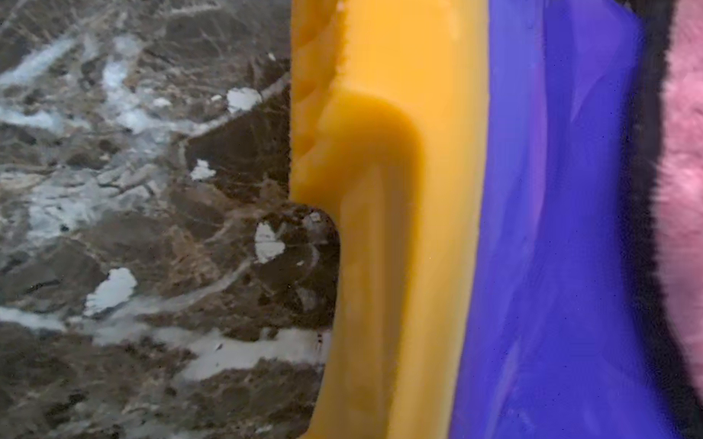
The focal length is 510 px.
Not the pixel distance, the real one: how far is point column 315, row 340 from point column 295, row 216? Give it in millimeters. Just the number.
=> 33
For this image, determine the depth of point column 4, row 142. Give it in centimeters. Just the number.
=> 12.7
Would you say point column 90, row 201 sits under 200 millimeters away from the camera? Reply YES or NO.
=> YES
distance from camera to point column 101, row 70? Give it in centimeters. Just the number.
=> 13.8
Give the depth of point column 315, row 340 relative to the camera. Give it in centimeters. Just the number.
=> 14.6
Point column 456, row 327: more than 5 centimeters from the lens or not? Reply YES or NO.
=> YES
